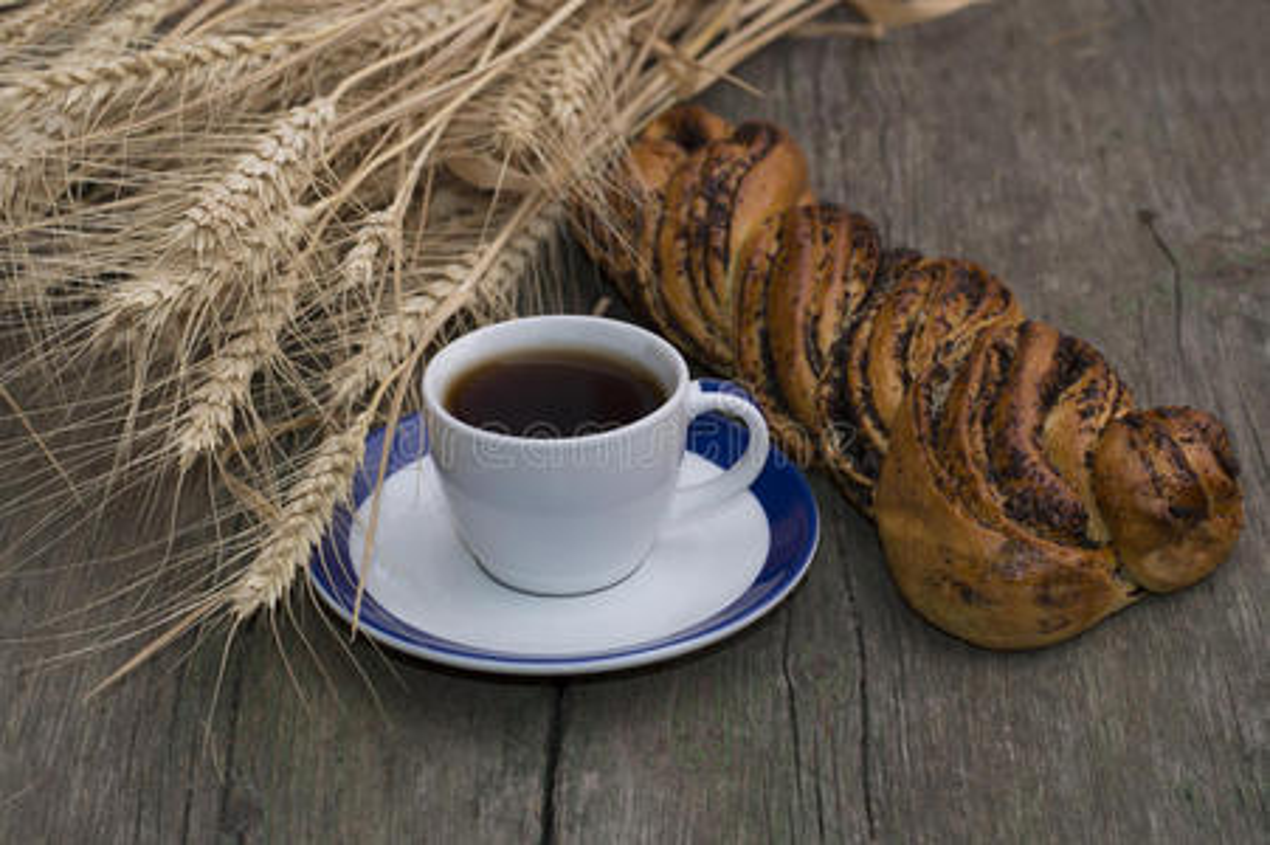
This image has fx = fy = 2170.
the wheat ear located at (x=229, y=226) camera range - 651 millimeters
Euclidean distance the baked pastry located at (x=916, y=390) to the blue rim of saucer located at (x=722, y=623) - 102 millimeters
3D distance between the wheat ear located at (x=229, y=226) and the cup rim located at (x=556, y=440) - 124 millimeters
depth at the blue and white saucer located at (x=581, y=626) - 636 millimeters
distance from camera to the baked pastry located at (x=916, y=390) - 660 millimeters
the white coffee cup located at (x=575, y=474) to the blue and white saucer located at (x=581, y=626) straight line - 48 millimeters
